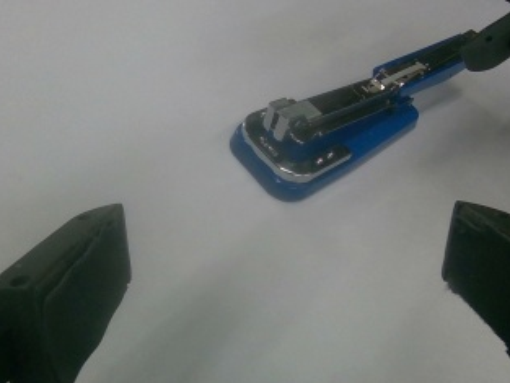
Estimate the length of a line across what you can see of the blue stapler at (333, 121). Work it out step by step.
Actual span: about 13.6 cm
Endpoints: (250, 172), (472, 38)
Span in the image = sqrt((472 - 250)^2 + (172 - 38)^2) = 259 px
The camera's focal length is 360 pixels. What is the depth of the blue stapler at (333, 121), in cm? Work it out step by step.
Depth = focal length * actual span / span in the image = 360 * 13.6 / 259 = 18.9 cm
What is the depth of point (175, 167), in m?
0.194
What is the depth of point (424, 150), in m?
0.239
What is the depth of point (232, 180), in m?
0.195
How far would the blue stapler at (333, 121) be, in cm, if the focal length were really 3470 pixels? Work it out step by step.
Depth = focal length * actual span / span in the image = 3470 * 13.6 / 259 = 182.2 cm
